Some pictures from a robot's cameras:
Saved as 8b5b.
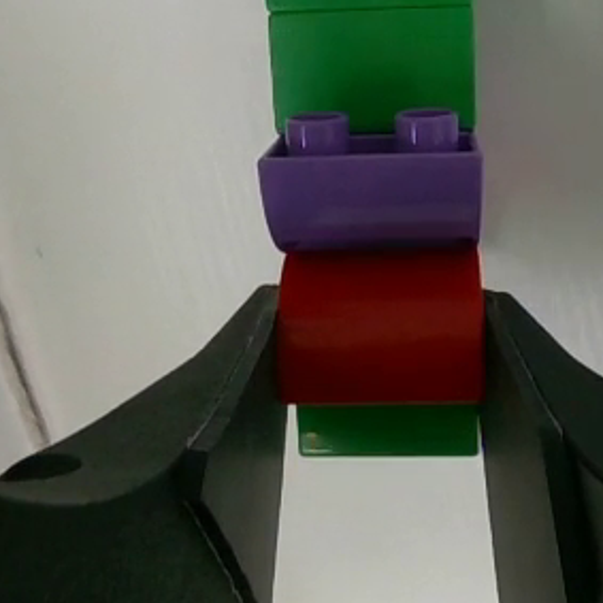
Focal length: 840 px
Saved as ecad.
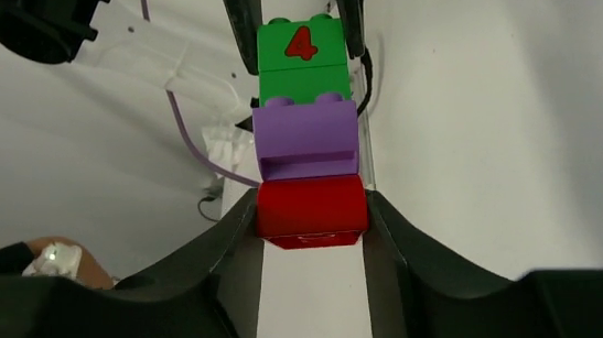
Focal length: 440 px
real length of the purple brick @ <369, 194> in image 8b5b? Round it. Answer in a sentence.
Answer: Measured end to end, the purple brick @ <369, 194> in image 8b5b is approximately 0.03m.
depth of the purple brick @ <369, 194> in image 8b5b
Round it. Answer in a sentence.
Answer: The purple brick @ <369, 194> in image 8b5b is at a depth of 0.12m.
